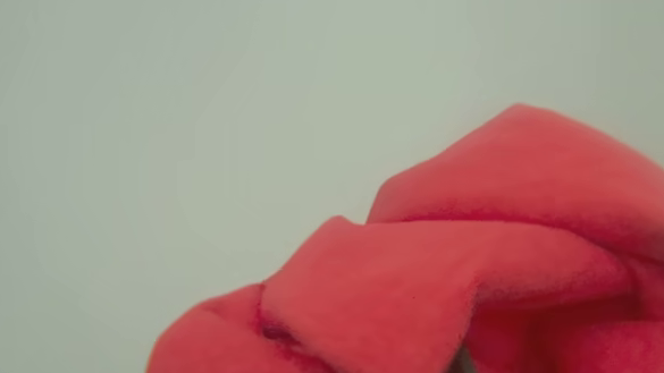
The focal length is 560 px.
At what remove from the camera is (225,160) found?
0.675 metres

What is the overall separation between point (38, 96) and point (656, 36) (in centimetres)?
79.6

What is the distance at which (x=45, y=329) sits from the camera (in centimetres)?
64.6

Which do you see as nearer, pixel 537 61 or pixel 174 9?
pixel 174 9

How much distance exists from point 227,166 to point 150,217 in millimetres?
103

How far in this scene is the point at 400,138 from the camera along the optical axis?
0.726 meters

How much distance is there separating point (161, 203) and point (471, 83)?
0.407 metres

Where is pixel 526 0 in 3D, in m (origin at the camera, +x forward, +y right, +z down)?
(0.744, 0.249, -0.238)

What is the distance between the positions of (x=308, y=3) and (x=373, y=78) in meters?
0.109

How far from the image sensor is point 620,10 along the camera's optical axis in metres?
0.785

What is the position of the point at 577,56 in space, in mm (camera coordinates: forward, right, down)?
(777, 336, -181)

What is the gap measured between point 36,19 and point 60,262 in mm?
244

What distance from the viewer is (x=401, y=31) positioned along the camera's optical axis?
0.707 m

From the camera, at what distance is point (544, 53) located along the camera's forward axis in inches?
30.02

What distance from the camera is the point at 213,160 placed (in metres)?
0.673

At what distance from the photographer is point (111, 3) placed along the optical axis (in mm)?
629

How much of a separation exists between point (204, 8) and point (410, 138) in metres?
0.272

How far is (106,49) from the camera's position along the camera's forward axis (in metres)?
0.632

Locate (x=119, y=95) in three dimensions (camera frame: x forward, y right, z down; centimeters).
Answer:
(64.0, -21.8, -9.0)
